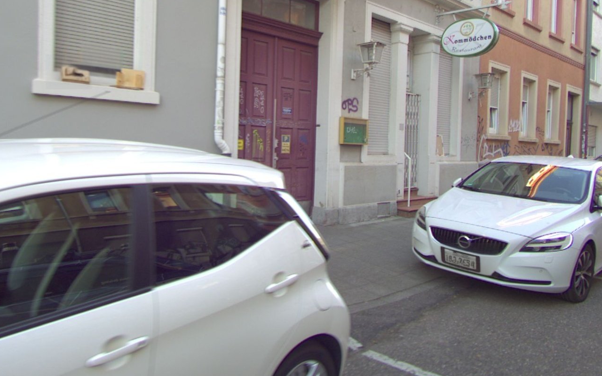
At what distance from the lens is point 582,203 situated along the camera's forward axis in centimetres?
569

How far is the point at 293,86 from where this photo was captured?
778cm

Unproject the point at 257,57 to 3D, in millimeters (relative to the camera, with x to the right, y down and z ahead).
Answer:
(-680, -1947, 7095)

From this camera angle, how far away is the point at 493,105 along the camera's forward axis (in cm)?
1384

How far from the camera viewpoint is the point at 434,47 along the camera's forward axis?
10.4m

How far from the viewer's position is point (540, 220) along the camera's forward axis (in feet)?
17.3

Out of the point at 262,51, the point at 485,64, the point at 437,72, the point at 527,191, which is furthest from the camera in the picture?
the point at 485,64

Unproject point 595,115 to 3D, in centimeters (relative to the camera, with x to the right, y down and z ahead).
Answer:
(1135, -280, 1987)

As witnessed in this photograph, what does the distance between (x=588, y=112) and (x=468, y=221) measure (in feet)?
53.4

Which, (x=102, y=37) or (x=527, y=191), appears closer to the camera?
(x=102, y=37)

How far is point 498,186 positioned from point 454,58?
242 inches

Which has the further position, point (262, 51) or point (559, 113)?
point (559, 113)

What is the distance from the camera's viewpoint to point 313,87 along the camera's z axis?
8.13 metres

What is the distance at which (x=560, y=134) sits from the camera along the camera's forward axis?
1702 cm

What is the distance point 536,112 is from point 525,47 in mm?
2157

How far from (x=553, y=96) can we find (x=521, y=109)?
3.51 meters

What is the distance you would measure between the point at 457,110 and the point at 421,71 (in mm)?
1541

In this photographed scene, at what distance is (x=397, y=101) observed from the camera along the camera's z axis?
9588 mm

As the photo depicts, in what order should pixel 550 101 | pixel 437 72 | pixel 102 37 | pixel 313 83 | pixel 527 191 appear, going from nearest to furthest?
pixel 102 37 → pixel 527 191 → pixel 313 83 → pixel 437 72 → pixel 550 101

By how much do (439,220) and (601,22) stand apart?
1892 cm

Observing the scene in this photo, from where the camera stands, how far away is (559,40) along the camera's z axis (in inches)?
641

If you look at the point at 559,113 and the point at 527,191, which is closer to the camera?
the point at 527,191

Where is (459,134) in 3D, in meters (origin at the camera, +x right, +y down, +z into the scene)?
(3.77, -1.28, 11.88)
